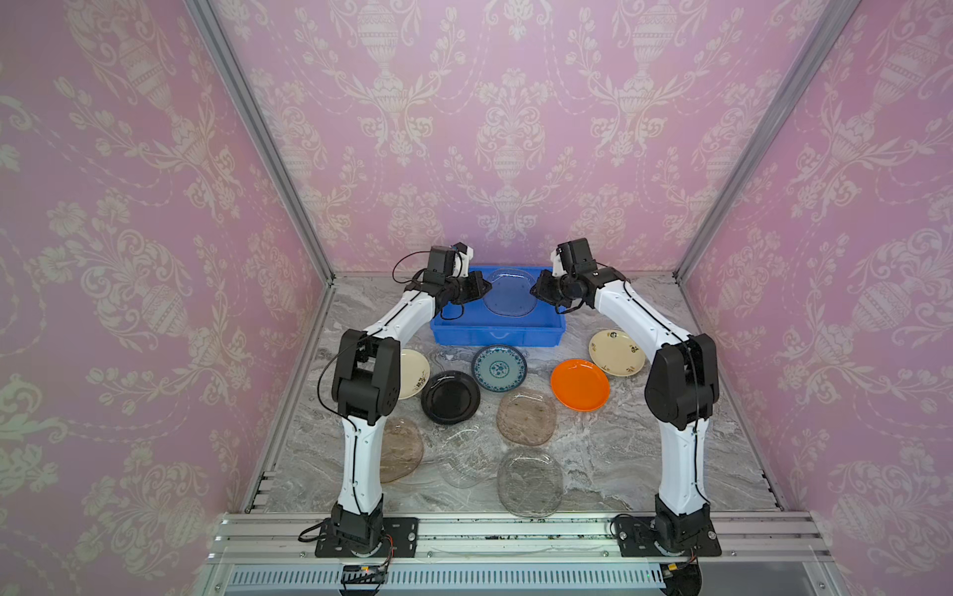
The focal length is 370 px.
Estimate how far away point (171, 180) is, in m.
0.659
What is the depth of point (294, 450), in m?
0.874
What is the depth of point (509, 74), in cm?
80.8
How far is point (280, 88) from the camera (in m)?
0.835
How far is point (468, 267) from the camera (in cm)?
91.2
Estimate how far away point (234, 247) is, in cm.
82.1
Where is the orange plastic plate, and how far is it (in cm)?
(579, 385), 96.1 cm
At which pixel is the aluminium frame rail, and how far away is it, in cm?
(458, 555), 73.9 cm
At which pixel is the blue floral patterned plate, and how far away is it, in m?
(501, 368), 1.006 m
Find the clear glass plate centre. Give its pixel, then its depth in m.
(468, 457), 0.862 m
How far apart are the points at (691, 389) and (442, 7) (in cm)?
83.1
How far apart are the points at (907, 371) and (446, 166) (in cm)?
99.9
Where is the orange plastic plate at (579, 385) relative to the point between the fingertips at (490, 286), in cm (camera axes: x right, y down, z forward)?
23.4, 25.8, -3.0
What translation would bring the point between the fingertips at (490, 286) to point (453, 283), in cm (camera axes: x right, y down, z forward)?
-8.7, 0.0, -12.6
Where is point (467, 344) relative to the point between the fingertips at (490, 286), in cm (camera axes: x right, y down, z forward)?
-6.3, 16.2, 6.1
